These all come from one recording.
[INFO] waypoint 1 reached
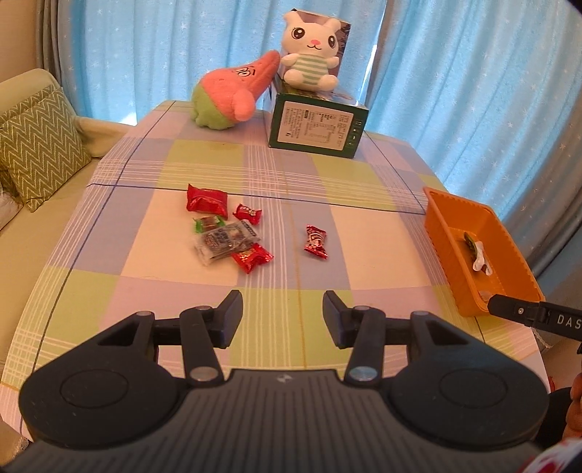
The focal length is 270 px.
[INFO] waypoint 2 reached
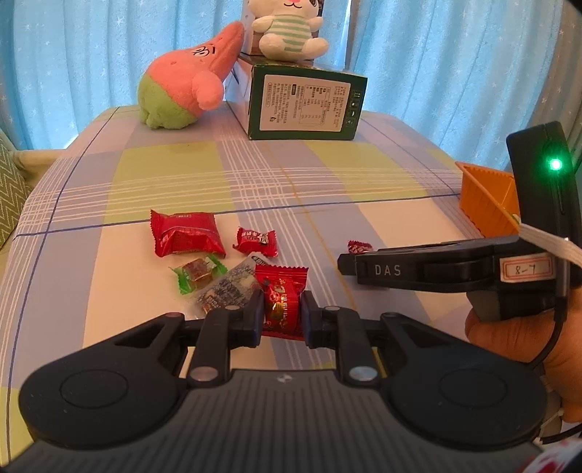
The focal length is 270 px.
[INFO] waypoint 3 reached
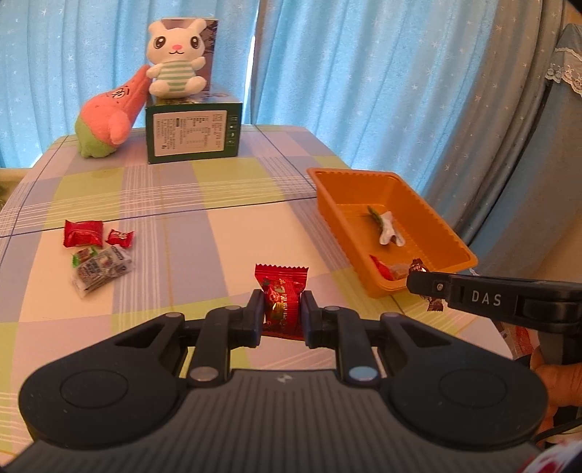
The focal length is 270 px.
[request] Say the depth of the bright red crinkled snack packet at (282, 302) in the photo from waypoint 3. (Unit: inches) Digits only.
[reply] 5.5
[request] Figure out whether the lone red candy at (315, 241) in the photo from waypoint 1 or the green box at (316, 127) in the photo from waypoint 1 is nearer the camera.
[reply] lone red candy
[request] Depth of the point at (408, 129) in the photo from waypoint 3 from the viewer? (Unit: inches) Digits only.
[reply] 36.3
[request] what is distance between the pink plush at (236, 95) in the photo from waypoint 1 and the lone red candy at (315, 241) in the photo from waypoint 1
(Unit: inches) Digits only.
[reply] 14.9
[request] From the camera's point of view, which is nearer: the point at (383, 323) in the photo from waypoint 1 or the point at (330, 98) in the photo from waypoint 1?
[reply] point at (383, 323) in the photo from waypoint 1
